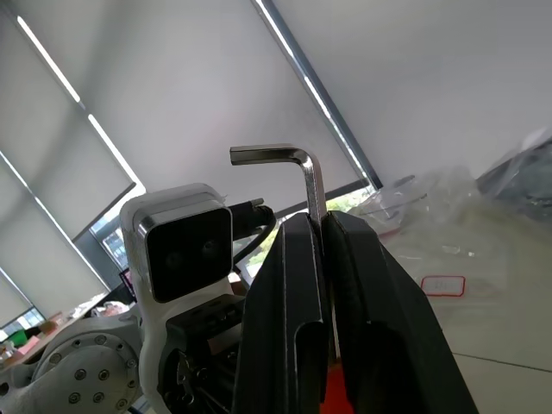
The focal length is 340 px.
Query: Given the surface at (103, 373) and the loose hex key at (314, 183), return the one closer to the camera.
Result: The loose hex key at (314, 183)
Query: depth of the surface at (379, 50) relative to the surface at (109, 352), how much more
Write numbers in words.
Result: Fifty-nine centimetres
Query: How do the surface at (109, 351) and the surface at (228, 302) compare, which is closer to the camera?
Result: The surface at (228, 302)
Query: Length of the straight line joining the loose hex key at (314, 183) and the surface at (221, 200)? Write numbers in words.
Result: Eight centimetres
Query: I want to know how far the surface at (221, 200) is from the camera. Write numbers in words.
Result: Seventeen centimetres
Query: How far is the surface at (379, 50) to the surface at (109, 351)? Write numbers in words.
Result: Eighty-one centimetres
